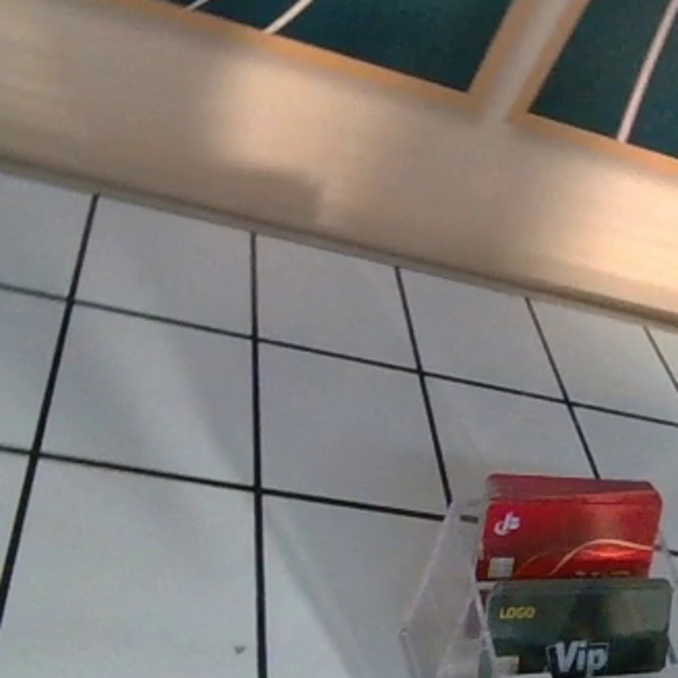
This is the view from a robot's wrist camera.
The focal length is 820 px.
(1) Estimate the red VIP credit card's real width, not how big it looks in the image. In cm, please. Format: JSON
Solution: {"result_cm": 4.0}
